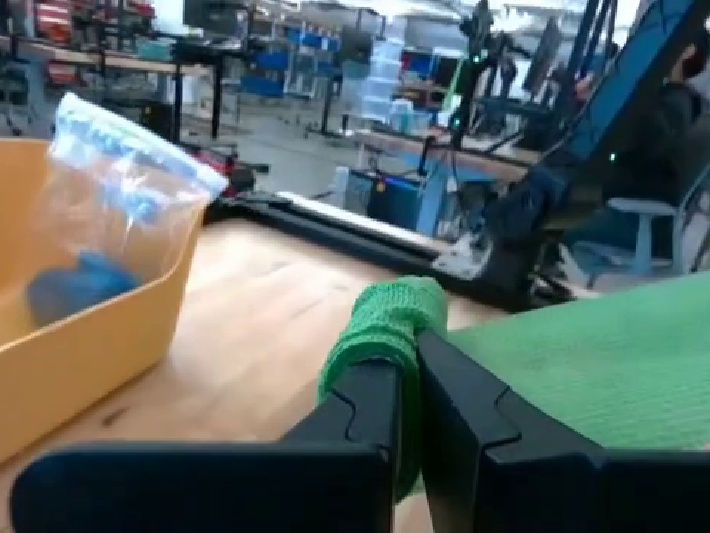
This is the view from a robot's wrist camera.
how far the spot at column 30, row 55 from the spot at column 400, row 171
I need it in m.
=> About 2.50 meters.
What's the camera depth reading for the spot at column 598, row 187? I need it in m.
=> About 0.48 meters.
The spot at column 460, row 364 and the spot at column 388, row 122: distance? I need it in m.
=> About 2.32 meters.
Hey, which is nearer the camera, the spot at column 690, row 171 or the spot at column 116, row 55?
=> The spot at column 690, row 171.
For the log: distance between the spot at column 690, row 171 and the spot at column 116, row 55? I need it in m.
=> About 3.34 meters.
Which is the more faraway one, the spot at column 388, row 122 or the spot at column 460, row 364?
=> The spot at column 388, row 122.
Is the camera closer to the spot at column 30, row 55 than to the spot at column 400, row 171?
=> No.
